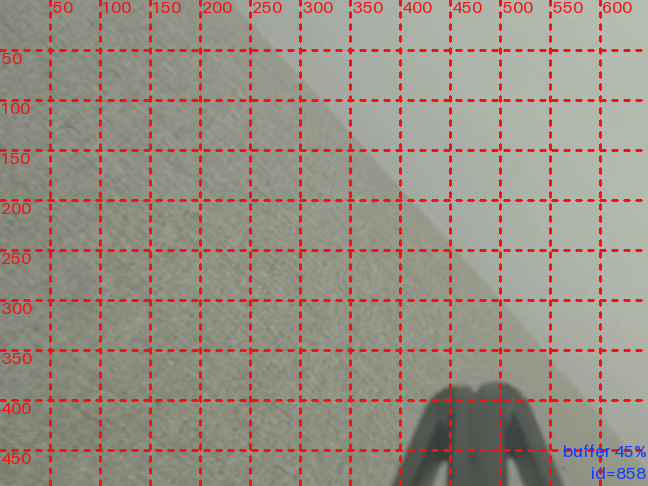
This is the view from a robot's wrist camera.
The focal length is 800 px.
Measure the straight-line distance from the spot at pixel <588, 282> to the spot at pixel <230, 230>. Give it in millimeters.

417 mm.

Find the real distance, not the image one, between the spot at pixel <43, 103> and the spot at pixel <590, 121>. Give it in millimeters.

414 mm.

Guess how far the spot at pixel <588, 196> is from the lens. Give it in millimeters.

595 mm.

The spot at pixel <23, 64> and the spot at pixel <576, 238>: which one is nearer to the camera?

The spot at pixel <23, 64>.

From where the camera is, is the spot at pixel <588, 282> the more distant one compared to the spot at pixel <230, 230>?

Yes.

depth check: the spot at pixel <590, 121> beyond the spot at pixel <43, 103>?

Yes.

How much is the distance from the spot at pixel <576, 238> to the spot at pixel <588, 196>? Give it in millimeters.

37 mm.

